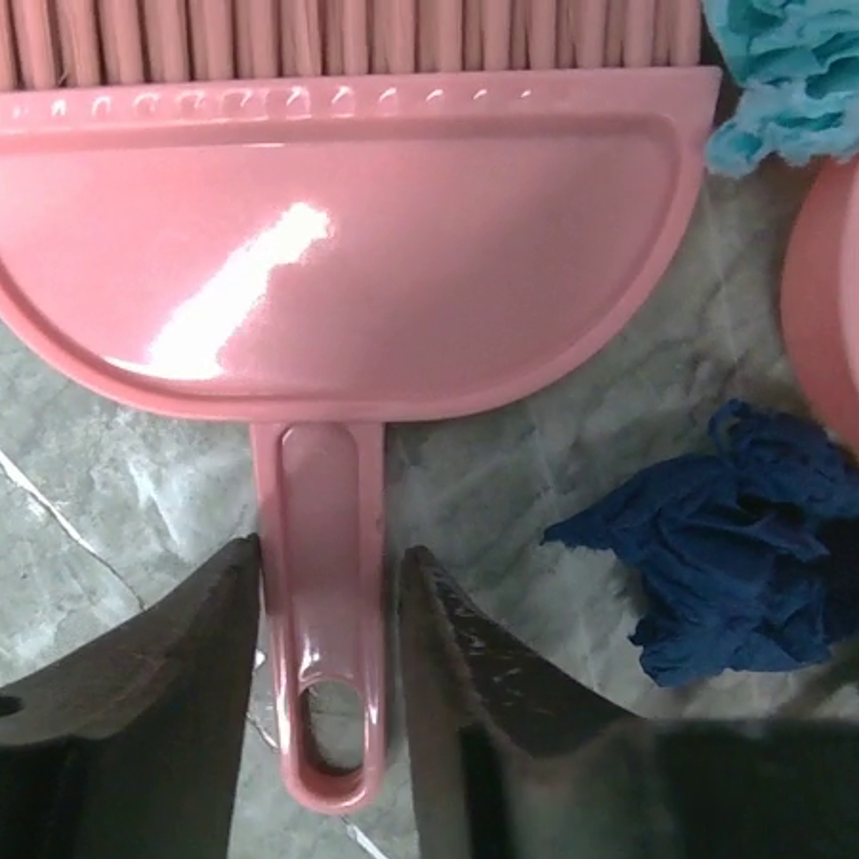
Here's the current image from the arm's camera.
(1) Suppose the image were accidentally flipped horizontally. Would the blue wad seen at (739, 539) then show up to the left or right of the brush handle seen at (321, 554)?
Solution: left
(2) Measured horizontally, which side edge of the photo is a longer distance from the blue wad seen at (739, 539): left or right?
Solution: left
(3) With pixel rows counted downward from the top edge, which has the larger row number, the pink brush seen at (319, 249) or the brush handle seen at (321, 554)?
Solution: the brush handle
